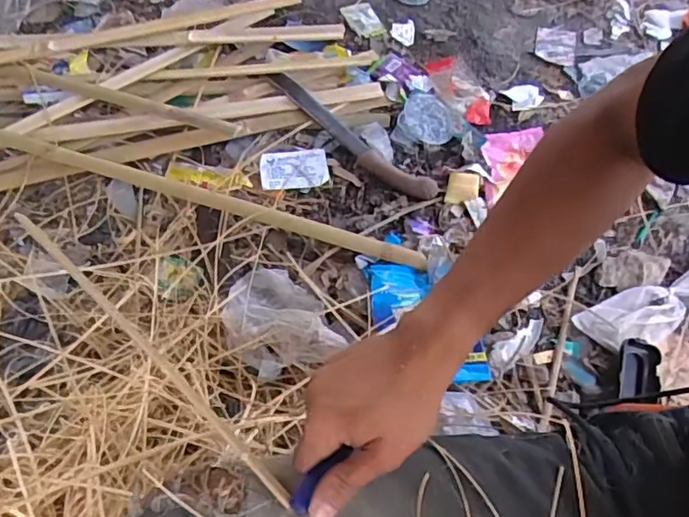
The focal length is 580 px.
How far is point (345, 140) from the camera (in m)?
0.947
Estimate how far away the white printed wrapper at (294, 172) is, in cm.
95.0
